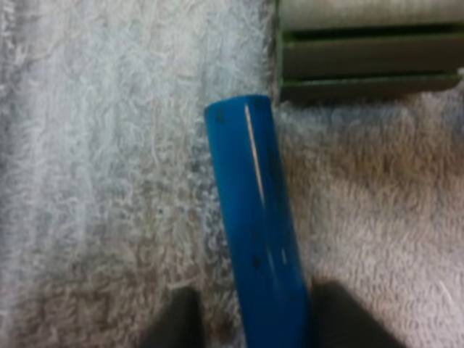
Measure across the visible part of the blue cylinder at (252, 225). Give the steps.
Real span ≈ 1.7 cm
Endpoints: (226, 231), (290, 218)
Apparent span = √((290 − 226)² + (231 − 218)²) = 65 px
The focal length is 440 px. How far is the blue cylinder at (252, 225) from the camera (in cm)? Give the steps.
Distance from the camera = focal length × real span / apparent span = 440 × 1.7 / 65 = 11.5 cm
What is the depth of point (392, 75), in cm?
10.0
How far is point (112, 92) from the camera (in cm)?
12.6
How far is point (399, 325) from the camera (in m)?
0.120
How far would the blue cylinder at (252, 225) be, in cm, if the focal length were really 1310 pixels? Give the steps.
Distance from the camera = focal length × real span / apparent span = 1310 × 1.7 / 65 = 34.3 cm
